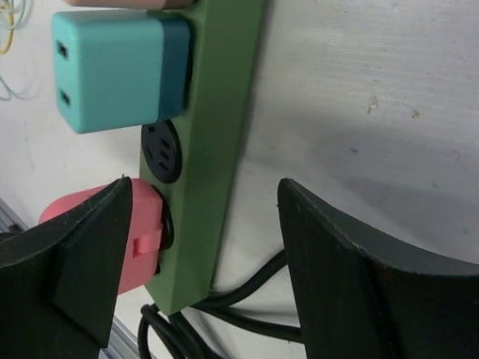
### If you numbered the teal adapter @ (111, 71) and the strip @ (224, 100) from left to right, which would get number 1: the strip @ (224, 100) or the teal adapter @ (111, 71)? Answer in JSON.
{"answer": "the teal adapter"}

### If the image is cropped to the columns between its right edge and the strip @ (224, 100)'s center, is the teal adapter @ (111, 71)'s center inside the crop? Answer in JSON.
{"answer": "no"}

